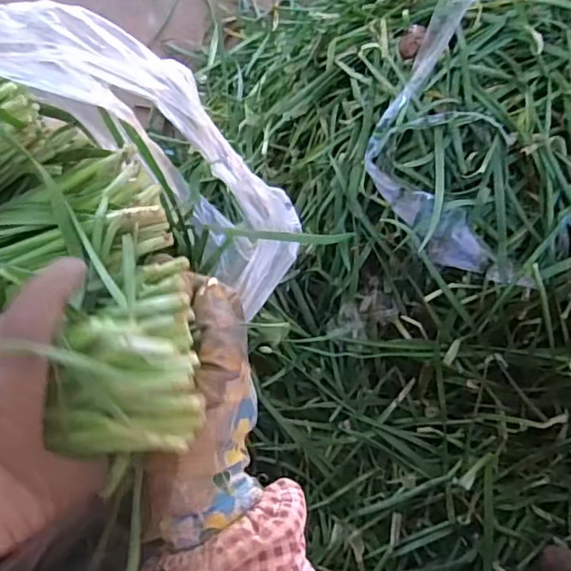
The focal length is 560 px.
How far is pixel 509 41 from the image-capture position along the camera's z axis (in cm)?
54.0

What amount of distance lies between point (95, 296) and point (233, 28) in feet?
2.299

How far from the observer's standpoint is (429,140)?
55.1 cm

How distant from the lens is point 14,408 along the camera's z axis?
25.1 centimetres

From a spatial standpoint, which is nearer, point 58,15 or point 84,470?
point 84,470

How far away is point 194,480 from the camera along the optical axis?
0.976 ft

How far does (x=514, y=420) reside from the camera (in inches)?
24.26

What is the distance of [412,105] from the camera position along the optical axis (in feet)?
1.810

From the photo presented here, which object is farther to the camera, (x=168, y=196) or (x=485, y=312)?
(x=485, y=312)

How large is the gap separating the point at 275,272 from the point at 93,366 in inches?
7.84

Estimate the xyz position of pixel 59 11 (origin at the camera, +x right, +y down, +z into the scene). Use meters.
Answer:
(-0.137, -0.167, 0.337)

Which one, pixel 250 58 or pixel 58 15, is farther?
pixel 250 58

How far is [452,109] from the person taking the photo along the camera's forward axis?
21.46 inches

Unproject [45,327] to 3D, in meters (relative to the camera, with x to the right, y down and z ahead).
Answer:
(-0.113, 0.020, 0.265)

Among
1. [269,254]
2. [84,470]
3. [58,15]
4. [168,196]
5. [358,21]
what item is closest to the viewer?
[84,470]

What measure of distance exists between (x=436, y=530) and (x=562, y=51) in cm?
51.6

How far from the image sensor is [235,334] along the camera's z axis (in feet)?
1.024

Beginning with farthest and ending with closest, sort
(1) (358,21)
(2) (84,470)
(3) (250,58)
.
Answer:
1. (3) (250,58)
2. (1) (358,21)
3. (2) (84,470)

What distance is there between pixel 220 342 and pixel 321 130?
39.6cm

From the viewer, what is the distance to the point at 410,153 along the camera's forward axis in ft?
1.845

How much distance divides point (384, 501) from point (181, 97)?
49.0 cm

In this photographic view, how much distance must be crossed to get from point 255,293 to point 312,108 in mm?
300

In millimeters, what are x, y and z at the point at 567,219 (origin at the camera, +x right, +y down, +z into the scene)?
(265, -62, 516)
